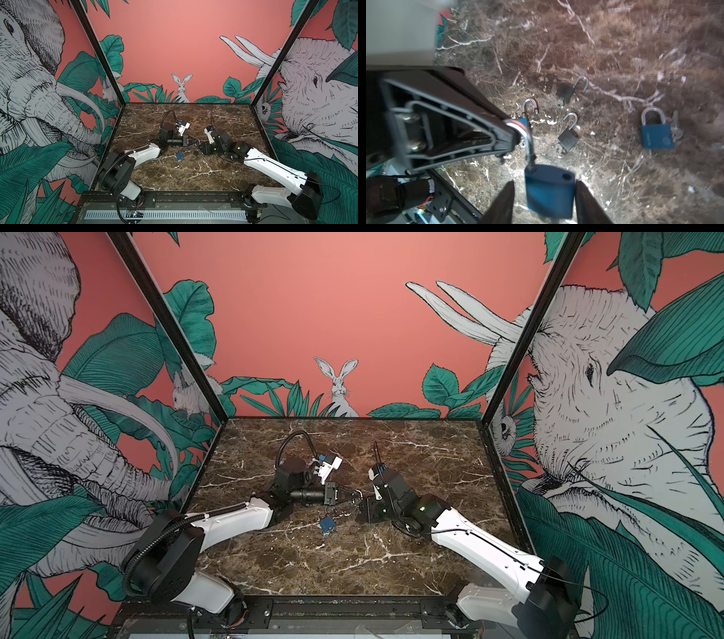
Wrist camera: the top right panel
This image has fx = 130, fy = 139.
**How far sideways, vertically and forward or back is the open shackle at column 527, row 141 from the tool tip?**
1.0 cm left, then 3.4 cm up, then 0.8 cm forward

**How far do I shift left or right to line up with the blue padlock at column 550, row 191?**
0.5 cm right

